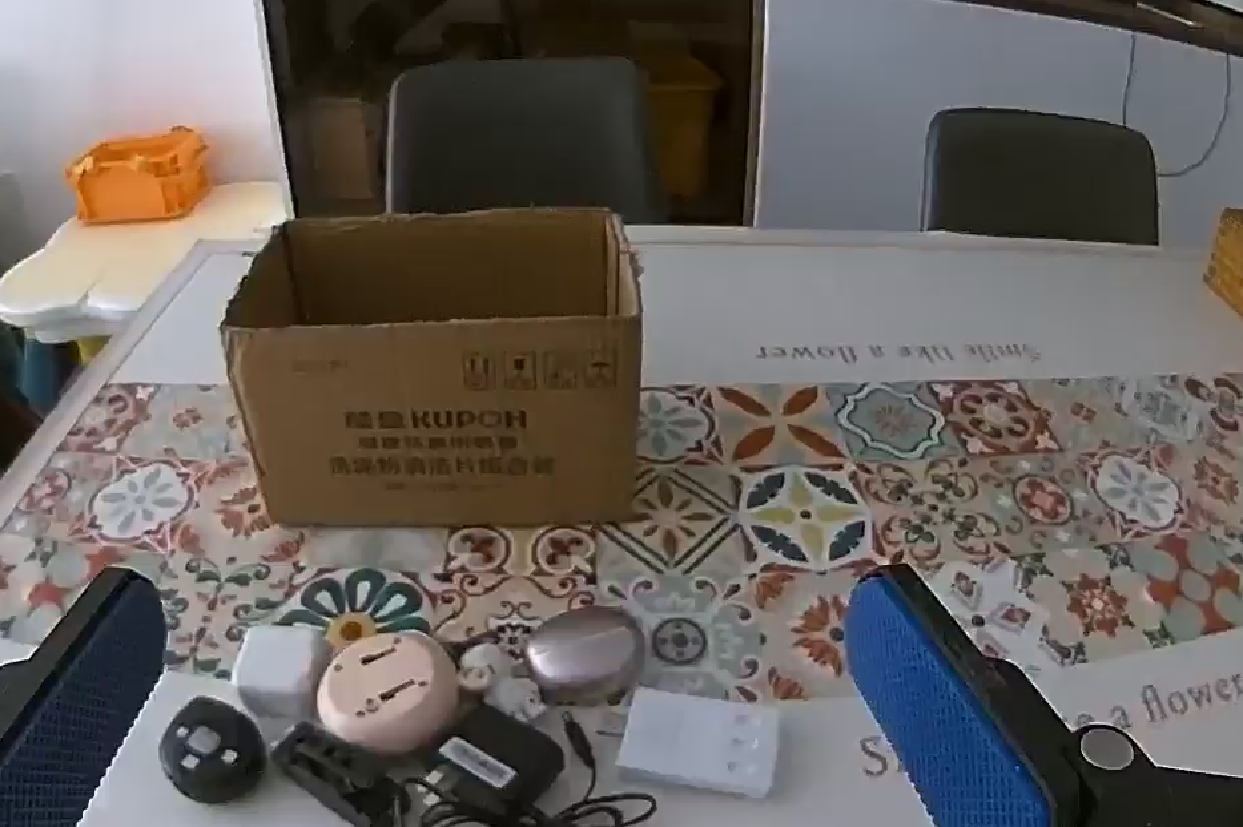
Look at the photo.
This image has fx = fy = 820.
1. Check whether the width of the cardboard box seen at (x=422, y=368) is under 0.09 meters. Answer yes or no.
no
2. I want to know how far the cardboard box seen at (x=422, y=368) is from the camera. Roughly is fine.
0.44 meters
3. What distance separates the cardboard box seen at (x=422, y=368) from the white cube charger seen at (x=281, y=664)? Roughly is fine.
0.17 meters
